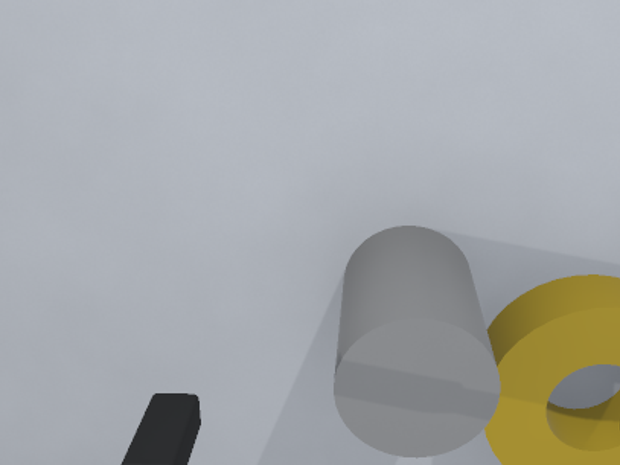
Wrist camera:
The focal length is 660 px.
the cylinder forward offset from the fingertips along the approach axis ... 1.9 cm
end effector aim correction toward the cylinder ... right by 0.2 cm, then up by 0.2 cm
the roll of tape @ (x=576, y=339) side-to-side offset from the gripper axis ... right by 5.2 cm
